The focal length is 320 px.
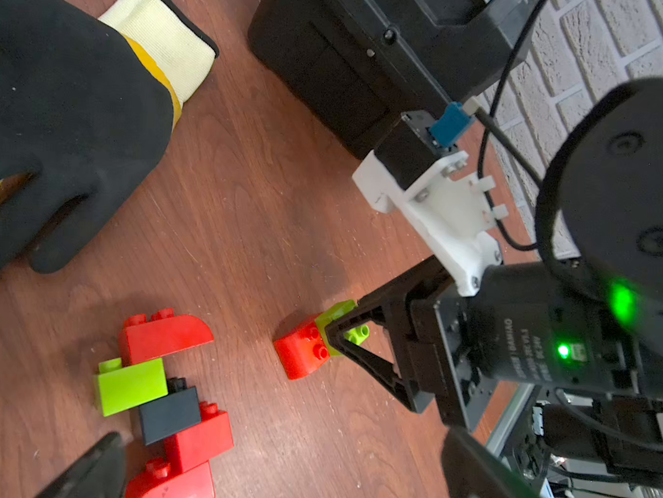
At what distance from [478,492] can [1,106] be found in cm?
26.3

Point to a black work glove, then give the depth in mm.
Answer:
[32,108], 168 mm

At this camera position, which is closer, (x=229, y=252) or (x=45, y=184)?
(x=45, y=184)

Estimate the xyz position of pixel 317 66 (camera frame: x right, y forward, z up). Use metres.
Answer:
(-0.016, 0.313, 0.163)

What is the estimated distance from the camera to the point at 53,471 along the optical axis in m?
0.145

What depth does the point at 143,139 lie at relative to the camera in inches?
8.02

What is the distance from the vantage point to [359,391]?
0.300 m

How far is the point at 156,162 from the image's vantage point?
0.207 m

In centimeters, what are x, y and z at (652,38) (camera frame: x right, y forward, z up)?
(48.3, 57.8, 30.1)

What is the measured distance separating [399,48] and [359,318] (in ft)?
0.679

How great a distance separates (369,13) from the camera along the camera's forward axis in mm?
262

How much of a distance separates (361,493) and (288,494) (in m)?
0.075

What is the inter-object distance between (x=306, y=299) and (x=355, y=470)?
0.141 m

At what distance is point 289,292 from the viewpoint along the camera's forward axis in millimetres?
276

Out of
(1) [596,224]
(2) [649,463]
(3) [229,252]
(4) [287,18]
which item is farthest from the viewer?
(2) [649,463]

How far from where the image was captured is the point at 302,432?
0.251m

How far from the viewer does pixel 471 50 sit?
0.276m
